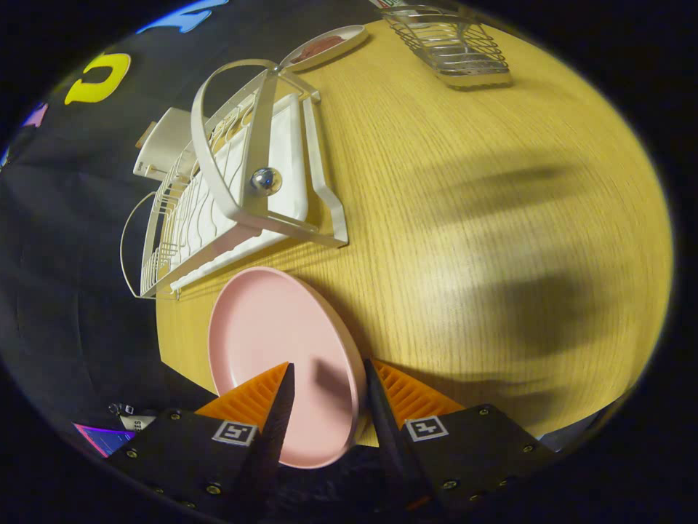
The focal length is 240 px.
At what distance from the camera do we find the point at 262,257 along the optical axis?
0.772 ft

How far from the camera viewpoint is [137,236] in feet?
2.175

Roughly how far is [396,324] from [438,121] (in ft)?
0.582

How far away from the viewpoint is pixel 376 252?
0.165 meters

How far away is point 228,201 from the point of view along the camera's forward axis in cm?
9.8

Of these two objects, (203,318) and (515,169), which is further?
(203,318)

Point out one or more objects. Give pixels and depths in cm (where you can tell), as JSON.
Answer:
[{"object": "pink plate", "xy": [270, 342], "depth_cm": 19.1}, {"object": "white dish rack", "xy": [242, 196], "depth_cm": 10.7}, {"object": "wire basket", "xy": [452, 44]}, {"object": "small oval dish", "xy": [325, 47]}, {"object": "white box", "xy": [165, 145], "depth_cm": 33.2}, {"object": "wooden table", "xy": [475, 218], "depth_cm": 13.0}]

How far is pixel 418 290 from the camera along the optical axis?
144mm

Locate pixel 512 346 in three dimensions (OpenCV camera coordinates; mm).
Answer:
(95, 53, 104)

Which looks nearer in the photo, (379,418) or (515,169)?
(379,418)

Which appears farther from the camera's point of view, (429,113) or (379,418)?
(429,113)

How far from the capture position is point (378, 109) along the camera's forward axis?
0.181m

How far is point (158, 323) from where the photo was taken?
47.9 cm

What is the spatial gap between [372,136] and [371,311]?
0.167m

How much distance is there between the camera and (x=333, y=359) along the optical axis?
148mm

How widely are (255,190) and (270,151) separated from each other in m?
0.180

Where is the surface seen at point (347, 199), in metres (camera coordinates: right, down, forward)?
(0.000, -0.058, 0.185)

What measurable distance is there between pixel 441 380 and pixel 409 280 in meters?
0.077
